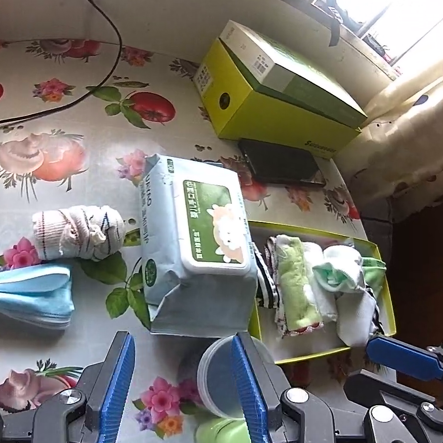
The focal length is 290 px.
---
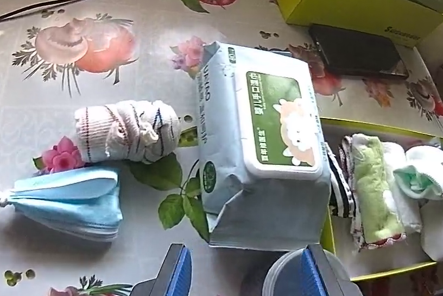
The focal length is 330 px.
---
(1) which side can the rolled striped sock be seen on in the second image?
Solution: left
